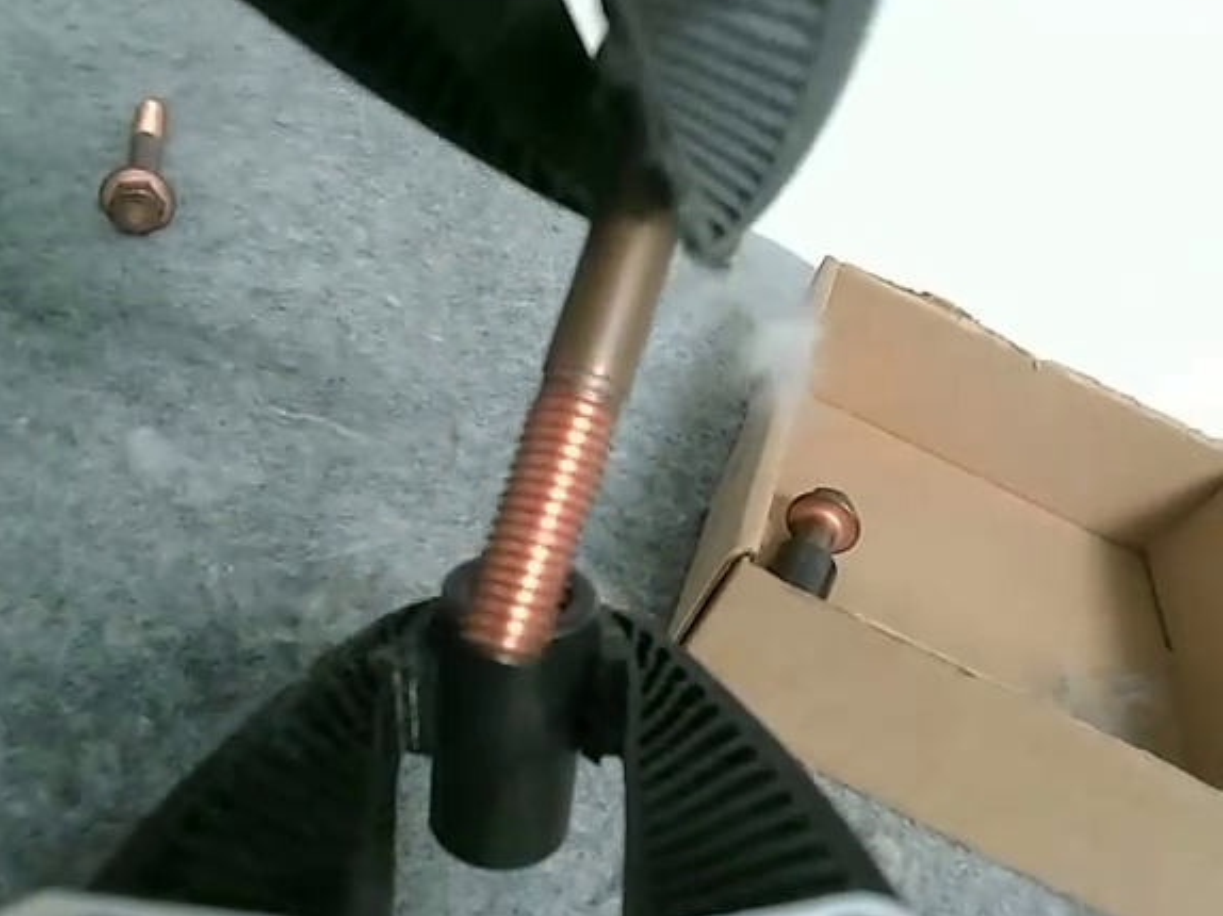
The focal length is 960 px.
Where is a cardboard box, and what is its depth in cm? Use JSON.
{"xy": [1060, 495], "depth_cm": 33.0}
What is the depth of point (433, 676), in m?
0.113
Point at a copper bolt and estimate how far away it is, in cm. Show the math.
Location: (629, 250)
Opposite edges: (497, 658), (651, 177)
Size in the image = sqrt((651 - 497)^2 + (658 - 177)^2) = 505 px
Real size: about 5.2 cm
Depth = focal length * real size / size in the image = 960 * 5.2 / 505 = 9.9 cm
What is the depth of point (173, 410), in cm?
24.4
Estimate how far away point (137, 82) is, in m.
0.356
